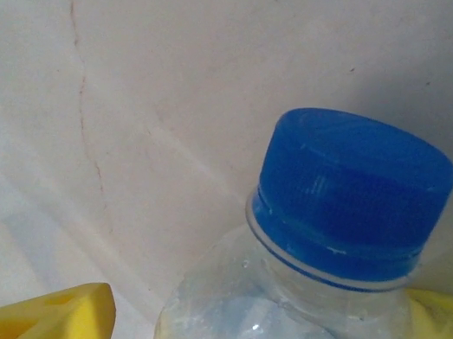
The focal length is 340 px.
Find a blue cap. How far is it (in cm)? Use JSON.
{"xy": [350, 197], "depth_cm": 6.3}
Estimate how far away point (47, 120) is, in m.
0.153
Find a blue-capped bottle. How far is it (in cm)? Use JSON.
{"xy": [296, 303], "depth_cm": 7.7}
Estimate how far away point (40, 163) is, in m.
0.172
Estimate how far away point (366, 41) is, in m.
0.070
